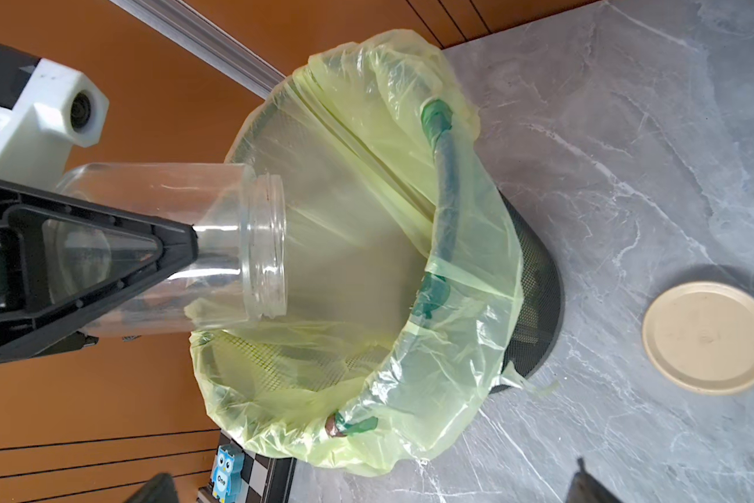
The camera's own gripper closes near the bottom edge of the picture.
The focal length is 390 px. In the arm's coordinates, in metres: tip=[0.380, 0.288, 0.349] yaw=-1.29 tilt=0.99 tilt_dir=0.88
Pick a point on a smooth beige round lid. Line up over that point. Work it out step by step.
Smooth beige round lid: at (710, 333)
Spot straight below the gripper: (623, 429)
Offset right in the image ≈ 0.072 m
Offset up in the image ≈ 0.069 m
Image right, in the arm's axes = (cos(yaw), sin(yaw)) = (cos(-1.29), sin(-1.29)) = (0.277, -0.961)
Image up, in the arm's axes = (-sin(yaw), cos(yaw)) = (0.961, 0.277)
Move = offset right * image right + offset up * image up = 0.072 * (0.277, -0.961) + 0.069 * (0.961, 0.277) = (0.086, -0.050) m
Target = tip + move = (0.380, 0.288) + (0.086, -0.050) = (0.466, 0.238) m
Length of the move = sqrt(0.086^2 + (-0.050)^2) = 0.099 m
Lined up before the move (within 0.02 m)? 0.099 >= 0.02, so no
